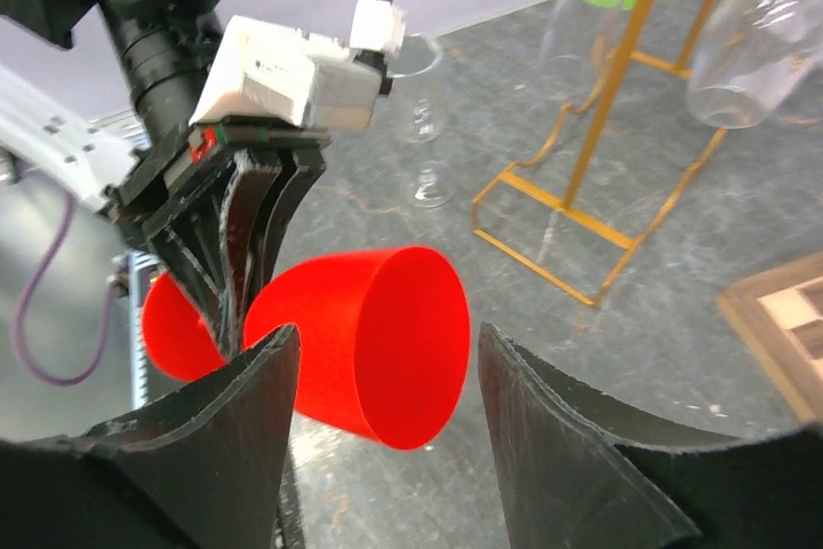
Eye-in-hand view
How far is it, along the gripper's heading, from the fingertips to the rack at [510, 176]?
=> around 32.4 cm
Looking at the image, how far left or right of the fingertips is the rack at [510, 176]?
=> right 12.4 cm
